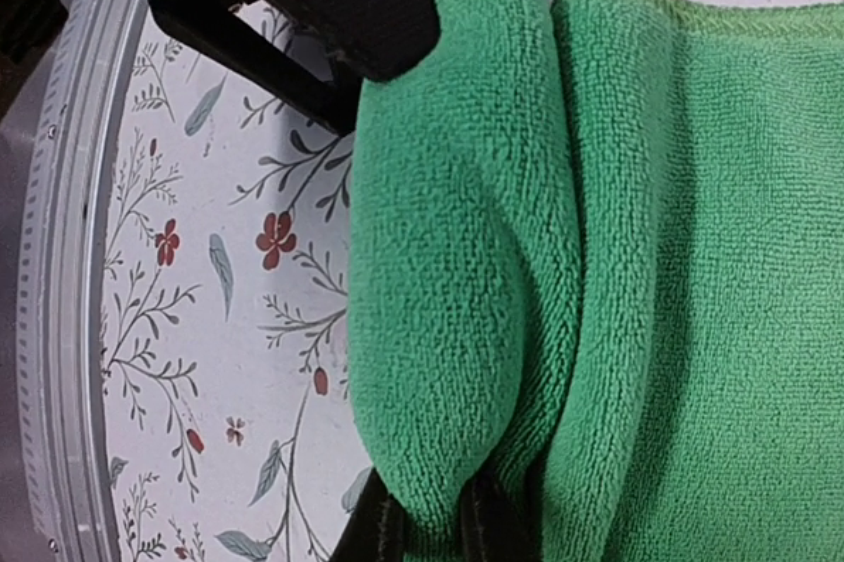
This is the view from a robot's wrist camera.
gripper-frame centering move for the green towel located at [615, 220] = right 1.3 inches, up 2.1 inches
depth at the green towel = 3.2 inches
